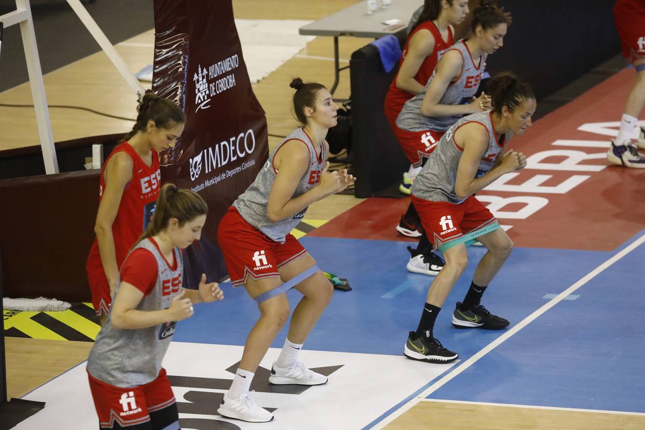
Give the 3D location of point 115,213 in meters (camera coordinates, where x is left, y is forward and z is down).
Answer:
(0.96, 9.45, -0.01)

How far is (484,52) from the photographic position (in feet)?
43.2

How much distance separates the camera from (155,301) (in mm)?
7484

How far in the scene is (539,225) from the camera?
49.9 feet

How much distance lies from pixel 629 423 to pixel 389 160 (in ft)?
26.3

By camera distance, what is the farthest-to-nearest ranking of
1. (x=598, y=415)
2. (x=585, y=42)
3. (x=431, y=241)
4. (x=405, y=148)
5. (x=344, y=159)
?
(x=585, y=42) → (x=344, y=159) → (x=405, y=148) → (x=431, y=241) → (x=598, y=415)

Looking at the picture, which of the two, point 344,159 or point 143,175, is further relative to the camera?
point 344,159

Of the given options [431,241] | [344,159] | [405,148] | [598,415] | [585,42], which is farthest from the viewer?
[585,42]

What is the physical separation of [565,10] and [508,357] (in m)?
12.2

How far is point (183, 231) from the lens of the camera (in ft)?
24.2

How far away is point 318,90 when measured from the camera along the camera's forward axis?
958 cm

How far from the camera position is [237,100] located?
44.5ft

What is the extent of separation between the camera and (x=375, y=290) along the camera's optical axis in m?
13.0

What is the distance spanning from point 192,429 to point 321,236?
5.68 meters

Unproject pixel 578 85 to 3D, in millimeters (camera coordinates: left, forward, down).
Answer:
(-2982, 23566, -1507)

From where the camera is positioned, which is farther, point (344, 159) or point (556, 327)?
point (344, 159)

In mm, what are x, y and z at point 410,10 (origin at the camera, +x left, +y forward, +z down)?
(-913, 20891, -2110)

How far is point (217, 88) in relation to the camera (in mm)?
13116

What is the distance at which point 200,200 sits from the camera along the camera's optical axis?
24.4 feet

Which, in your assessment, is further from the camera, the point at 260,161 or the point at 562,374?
the point at 260,161

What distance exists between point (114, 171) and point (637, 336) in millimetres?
3450

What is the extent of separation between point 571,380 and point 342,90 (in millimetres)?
13609

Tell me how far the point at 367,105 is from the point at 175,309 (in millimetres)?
9377
